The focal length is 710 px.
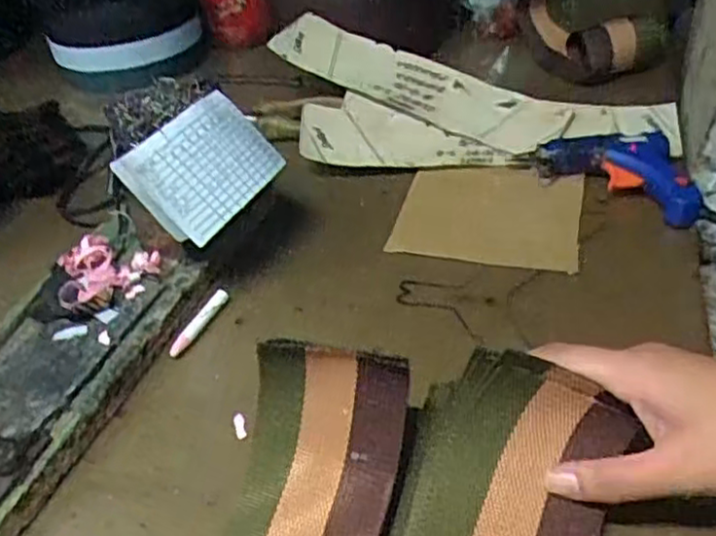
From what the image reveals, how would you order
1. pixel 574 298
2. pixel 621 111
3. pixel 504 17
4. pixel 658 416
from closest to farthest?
pixel 658 416, pixel 574 298, pixel 621 111, pixel 504 17

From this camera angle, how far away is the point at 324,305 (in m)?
0.474

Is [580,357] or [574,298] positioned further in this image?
[574,298]

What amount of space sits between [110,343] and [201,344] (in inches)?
2.23

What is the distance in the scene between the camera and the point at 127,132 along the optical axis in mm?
458

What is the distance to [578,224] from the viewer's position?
0.521m

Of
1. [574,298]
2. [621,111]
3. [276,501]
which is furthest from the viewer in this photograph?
[621,111]

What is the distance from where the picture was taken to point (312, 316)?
472mm

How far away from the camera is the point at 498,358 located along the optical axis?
329 mm

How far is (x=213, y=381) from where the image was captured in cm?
43.2

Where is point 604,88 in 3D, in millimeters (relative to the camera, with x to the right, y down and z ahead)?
(259, -189, 745)

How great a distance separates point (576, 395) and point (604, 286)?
170mm

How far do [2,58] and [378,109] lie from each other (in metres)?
0.494

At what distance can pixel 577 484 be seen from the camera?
32.4 cm

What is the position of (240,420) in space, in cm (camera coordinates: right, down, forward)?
(-6.7, 8.7, 40.4)

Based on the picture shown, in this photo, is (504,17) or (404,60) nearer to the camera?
(404,60)

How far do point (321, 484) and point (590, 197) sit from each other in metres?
0.316

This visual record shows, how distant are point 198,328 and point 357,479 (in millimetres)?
172

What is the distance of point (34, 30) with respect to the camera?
82.0 cm

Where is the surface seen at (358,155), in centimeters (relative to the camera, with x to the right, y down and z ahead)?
(0.0, -9.5, 59.8)

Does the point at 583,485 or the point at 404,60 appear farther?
the point at 404,60

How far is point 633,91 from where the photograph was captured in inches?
29.78

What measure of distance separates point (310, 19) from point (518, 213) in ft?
1.021
